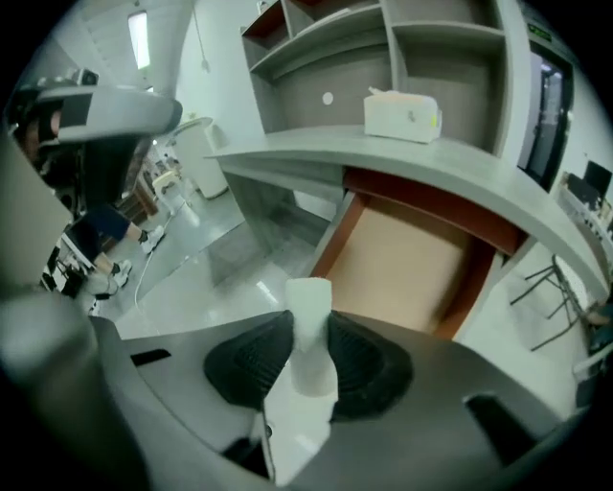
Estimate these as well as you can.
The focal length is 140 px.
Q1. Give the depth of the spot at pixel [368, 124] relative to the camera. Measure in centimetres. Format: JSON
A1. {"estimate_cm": 15.2}

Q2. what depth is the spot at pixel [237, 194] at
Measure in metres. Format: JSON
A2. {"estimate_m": 0.623}

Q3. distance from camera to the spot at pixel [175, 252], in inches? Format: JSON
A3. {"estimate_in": 29.5}

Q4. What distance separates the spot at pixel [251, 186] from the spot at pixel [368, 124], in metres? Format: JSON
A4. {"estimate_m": 0.625}

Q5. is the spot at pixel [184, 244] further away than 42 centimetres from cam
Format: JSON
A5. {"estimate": true}

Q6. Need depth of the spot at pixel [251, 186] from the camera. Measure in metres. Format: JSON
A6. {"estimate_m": 0.648}

